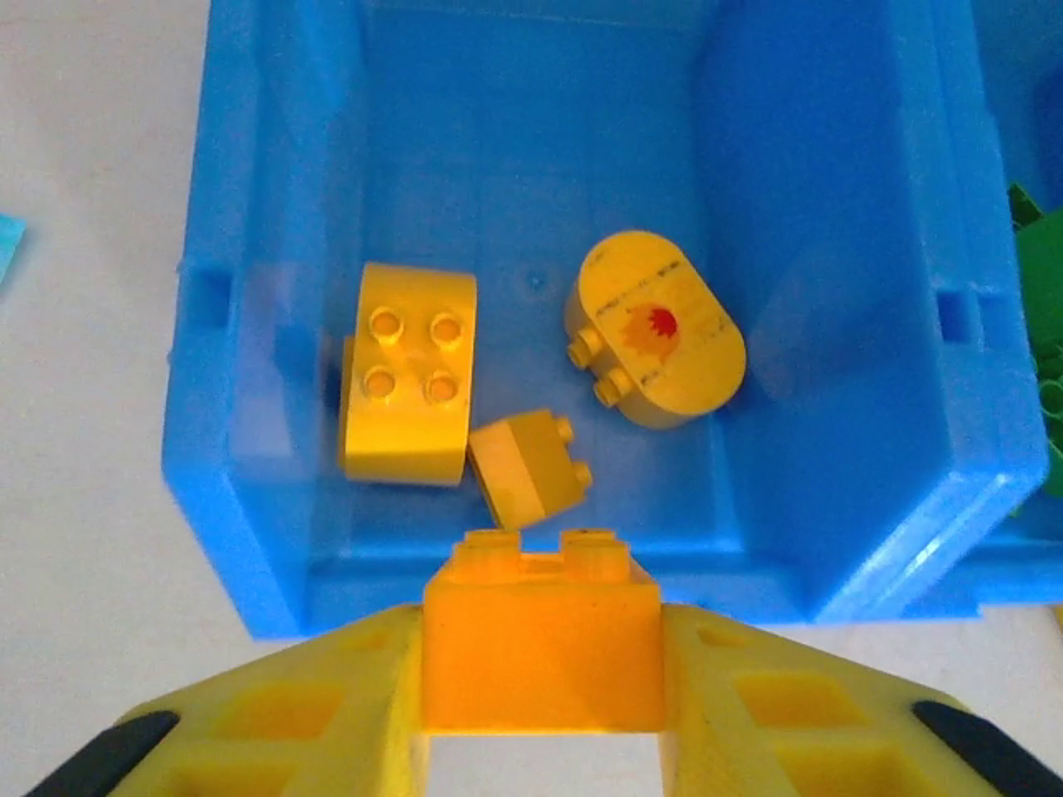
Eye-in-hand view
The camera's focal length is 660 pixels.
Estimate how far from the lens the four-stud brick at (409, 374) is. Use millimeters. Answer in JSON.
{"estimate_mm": 173}

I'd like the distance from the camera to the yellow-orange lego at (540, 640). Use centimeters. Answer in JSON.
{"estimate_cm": 9}

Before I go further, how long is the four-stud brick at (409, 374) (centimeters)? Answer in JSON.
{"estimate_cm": 6}

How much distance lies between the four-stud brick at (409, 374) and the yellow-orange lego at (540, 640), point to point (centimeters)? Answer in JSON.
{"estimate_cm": 10}

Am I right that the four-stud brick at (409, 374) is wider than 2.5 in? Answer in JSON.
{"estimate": false}

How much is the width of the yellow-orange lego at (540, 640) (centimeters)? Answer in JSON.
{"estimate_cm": 3}

